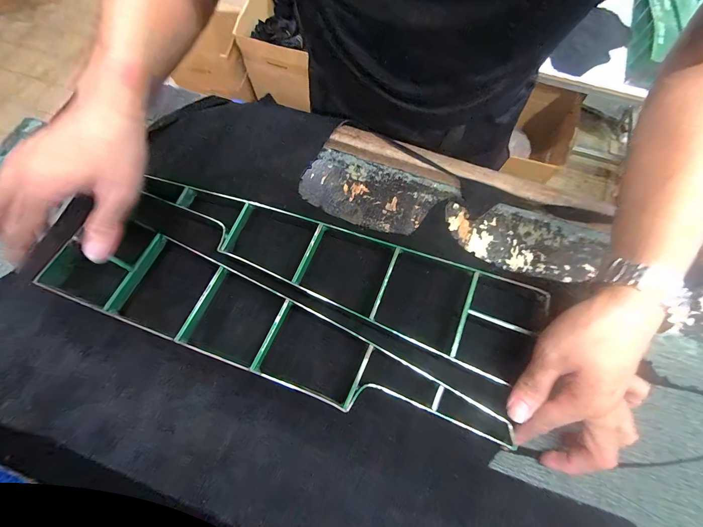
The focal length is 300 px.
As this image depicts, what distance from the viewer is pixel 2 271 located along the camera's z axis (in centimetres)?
34.2

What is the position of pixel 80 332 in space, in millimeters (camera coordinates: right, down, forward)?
(-293, 74, 320)

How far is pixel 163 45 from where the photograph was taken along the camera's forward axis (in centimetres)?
28.2

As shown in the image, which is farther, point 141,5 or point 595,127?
point 595,127

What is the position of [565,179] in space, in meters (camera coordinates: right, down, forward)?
(1.251, -0.489, 1.729)

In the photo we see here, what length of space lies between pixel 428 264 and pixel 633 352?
0.184 metres

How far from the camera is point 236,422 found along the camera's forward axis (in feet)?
0.977

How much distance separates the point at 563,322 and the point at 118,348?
17.00 inches

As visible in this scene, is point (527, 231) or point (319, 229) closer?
point (319, 229)

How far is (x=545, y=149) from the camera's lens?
4.609 feet

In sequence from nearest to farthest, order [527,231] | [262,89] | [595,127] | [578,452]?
[578,452] → [527,231] → [262,89] → [595,127]

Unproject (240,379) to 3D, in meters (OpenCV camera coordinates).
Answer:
(-0.119, 0.124, 0.316)

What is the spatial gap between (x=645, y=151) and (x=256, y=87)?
5.139 ft

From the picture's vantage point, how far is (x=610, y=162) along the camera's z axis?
164.9 centimetres

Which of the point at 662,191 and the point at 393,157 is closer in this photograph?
the point at 662,191

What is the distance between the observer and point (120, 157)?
0.252 metres

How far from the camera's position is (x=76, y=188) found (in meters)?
0.242

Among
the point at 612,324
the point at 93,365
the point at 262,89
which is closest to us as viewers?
the point at 612,324

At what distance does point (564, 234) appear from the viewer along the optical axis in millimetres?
387

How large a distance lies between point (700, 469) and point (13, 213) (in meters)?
0.642

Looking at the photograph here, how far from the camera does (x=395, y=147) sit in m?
0.398

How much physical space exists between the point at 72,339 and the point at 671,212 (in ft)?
1.867

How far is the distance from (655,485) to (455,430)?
18.5cm
